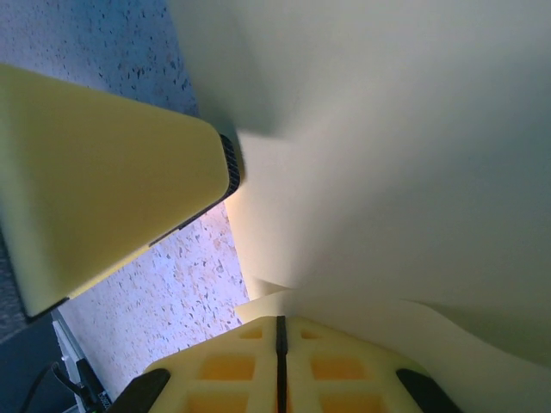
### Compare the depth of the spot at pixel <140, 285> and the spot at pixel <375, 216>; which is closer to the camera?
The spot at pixel <375, 216>.

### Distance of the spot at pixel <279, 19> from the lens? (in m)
0.070 m.

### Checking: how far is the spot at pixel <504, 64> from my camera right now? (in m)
0.045 m.

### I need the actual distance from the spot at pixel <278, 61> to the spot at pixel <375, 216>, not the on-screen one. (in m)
0.039 m.

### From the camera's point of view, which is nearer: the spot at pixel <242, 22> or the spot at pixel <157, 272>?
The spot at pixel <242, 22>.

